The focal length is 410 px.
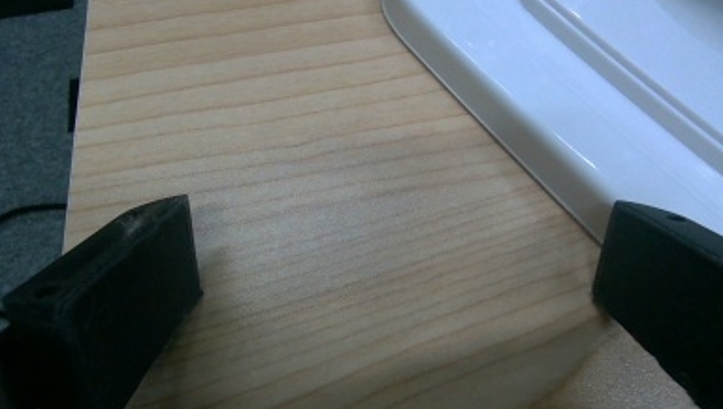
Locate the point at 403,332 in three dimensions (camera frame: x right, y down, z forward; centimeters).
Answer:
(1.0, 3.0, 9.7)

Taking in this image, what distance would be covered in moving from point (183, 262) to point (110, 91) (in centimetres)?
7.7

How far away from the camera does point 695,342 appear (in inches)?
2.55

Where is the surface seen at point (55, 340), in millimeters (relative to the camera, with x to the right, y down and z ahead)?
(-40, 18, 53)

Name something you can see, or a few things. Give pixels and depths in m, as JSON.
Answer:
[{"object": "white lid", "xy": [562, 95], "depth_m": 0.111}]

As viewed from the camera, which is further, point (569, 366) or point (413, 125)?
point (413, 125)

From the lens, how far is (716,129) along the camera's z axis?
0.372 feet

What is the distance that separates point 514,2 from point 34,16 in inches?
52.67

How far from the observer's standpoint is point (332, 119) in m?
0.121

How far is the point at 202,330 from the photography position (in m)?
0.096

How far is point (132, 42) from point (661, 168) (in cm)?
16.0

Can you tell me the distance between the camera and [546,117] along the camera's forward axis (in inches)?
4.17

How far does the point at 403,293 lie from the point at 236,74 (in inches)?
3.31

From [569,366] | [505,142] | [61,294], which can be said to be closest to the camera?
[61,294]

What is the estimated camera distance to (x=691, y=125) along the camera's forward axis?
11.4 cm

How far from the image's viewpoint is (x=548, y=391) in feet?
0.300

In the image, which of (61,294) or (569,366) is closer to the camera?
(61,294)

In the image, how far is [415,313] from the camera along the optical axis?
0.098 metres
